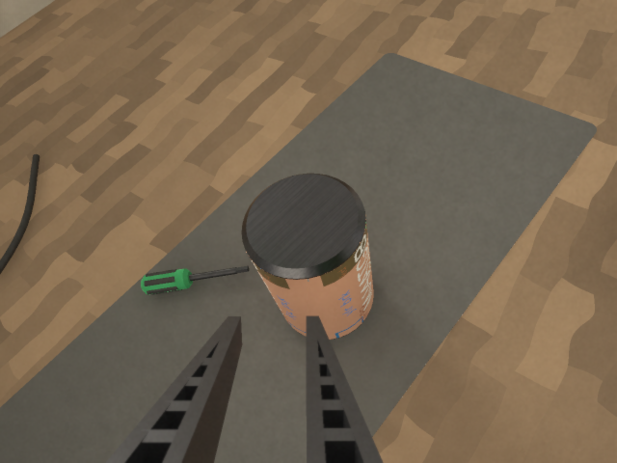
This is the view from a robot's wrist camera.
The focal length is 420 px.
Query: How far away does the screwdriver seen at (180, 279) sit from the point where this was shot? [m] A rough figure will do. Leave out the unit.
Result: 0.35
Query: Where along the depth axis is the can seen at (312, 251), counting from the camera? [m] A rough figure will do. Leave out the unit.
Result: 0.23
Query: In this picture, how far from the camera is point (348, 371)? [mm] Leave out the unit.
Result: 300
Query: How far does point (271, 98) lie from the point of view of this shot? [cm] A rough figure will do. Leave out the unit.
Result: 48
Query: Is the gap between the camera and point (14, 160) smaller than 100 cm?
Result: yes
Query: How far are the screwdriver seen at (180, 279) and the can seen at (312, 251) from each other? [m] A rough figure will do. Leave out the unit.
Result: 0.16
